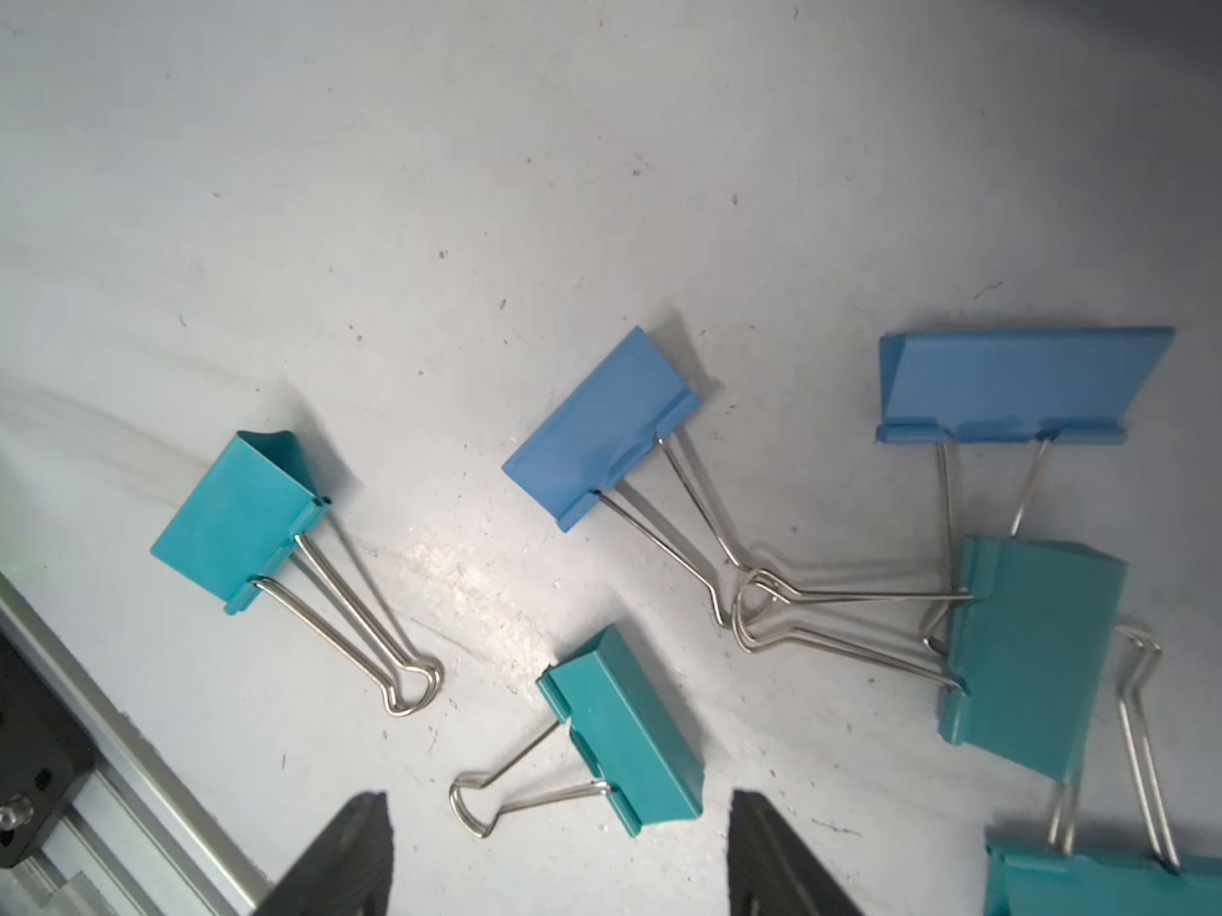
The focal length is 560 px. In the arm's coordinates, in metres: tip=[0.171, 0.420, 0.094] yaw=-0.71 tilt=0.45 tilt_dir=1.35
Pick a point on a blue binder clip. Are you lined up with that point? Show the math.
Blue binder clip: at (638, 756)
Spot straight below the gripper: (612, 685)
Error right in the picture ≈ 0.007 m
Error up in the picture ≈ -0.019 m
Picture right, in the arm's axes = (cos(yaw), sin(yaw)) = (cos(-0.71), sin(-0.71)) = (0.758, -0.652)
Picture up, in the arm's axes = (-sin(yaw), cos(yaw)) = (0.652, 0.758)
Move = error right * picture right + error up * picture up = 0.007 * (0.758, -0.652) + (-0.019) * (0.652, 0.758) = (-0.007, -0.019) m
Goal = tip + move = (0.171, 0.420) + (-0.007, -0.019) = (0.164, 0.401) m
Length of the move = sqrt((-0.007)^2 + (-0.019)^2) = 0.02025 m
Lined up (within 0.02 m)? 0.02025 >= 0.02, so no
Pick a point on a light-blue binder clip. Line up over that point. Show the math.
Light-blue binder clip: at (252, 511)
Spot straight below the gripper: (612, 685)
Error right in the picture ≈ -0.112 m
Error up in the picture ≈ 0.042 m
Picture right, in the arm's axes = (cos(yaw), sin(yaw)) = (cos(-0.71), sin(-0.71)) = (0.758, -0.652)
Picture up, in the arm's axes = (-sin(yaw), cos(yaw)) = (0.652, 0.758)
Move = error right * picture right + error up * picture up = -0.112 * (0.758, -0.652) + 0.042 * (0.652, 0.758) = (-0.058, 0.105) m
Goal = tip + move = (0.171, 0.420) + (-0.058, 0.105) = (0.113, 0.525) m
Length of the move = sqrt((-0.058)^2 + 0.105^2) = 0.120 m
Lined up before moving (within 0.02 m)? 0.120 >= 0.02, so no
